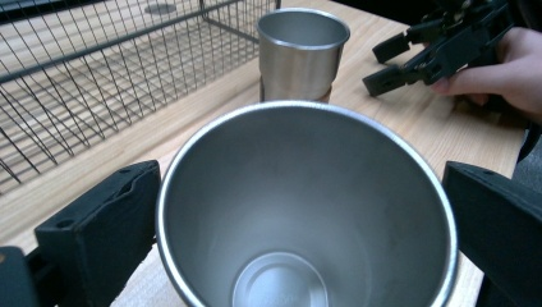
Please report the distance between the lens and pixel (272, 172). In mm, please. Answer in a sentence.
Seen from the camera, pixel (272, 172) lies at a depth of 133 mm.
Which is nearer to the camera, would you say: the cup near (307, 211) or pixel (302, 33)? Answer in a sentence.
The cup near (307, 211) and pixel (302, 33) differ in depth, and the closer of them is the cup near (307, 211).
Quick one: depth of pixel (286, 275)? In mm, please. Answer in a sentence.
In this image, the depth of pixel (286, 275) is roughly 171 mm.
What depth does the camera see pixel (354, 270) at? In mm, please. Tell me briefly.
Pixel (354, 270) is at a depth of 132 mm.
How much farther from the viewer is pixel (146, 125) than pixel (242, 192)? In mm, please. Answer in a sentence.
Taking pixel (242, 192) as the reference, pixel (146, 125) is farther away by 127 mm.
